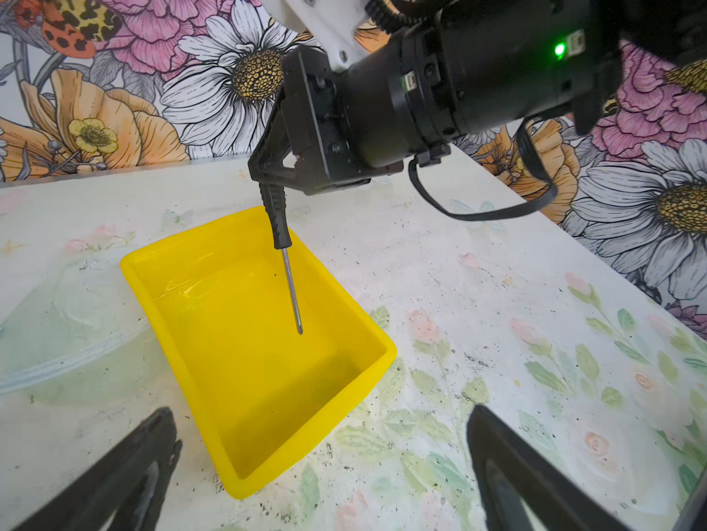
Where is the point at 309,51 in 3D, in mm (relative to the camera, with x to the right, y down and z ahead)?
(-23, -101, 146)

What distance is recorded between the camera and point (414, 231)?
21.52 inches

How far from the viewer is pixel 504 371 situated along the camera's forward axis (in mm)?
409

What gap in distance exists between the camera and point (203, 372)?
30.2cm

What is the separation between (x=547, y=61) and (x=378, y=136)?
0.242 feet

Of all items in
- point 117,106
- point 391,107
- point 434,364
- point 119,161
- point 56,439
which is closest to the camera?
point 391,107

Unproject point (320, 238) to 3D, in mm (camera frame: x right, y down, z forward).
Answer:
(-56, -42, 476)

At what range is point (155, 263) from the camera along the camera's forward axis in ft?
0.99

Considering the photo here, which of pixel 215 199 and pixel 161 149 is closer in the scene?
pixel 215 199

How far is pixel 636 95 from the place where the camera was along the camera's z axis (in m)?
0.59

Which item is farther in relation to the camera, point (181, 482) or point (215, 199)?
point (215, 199)

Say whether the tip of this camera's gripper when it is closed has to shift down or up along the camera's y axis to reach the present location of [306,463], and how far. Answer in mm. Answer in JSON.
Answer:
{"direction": "down", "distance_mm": 126}

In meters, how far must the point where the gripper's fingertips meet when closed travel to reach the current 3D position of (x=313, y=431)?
0.16

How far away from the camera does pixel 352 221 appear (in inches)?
20.50

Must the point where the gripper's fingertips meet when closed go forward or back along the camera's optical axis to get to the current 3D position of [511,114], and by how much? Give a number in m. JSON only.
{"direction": "forward", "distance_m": 0.044}

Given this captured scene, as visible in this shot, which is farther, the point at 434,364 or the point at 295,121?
the point at 434,364

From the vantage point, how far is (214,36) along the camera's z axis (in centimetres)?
43.6

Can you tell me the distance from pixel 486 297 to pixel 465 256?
0.08 meters

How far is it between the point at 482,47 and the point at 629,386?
0.51 meters

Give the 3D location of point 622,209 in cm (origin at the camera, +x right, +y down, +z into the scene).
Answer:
(53.2, -10.6, 65.1)

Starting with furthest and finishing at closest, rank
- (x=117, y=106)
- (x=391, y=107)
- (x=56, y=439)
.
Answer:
(x=117, y=106)
(x=56, y=439)
(x=391, y=107)

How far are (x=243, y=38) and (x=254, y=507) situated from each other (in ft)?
1.92

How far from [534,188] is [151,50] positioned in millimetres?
828

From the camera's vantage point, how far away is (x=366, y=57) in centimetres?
15.7

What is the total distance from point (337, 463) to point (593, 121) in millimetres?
305

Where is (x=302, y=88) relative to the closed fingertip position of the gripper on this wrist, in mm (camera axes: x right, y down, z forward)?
(-15, -131, 50)

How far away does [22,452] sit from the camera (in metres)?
0.23
